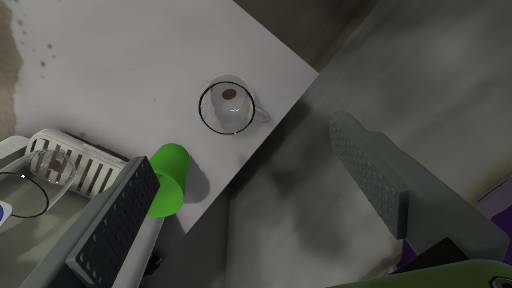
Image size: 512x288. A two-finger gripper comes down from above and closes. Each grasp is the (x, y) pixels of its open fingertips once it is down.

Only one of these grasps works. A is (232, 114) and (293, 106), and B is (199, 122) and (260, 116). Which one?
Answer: B

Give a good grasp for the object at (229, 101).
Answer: [[199, 88], [257, 98]]

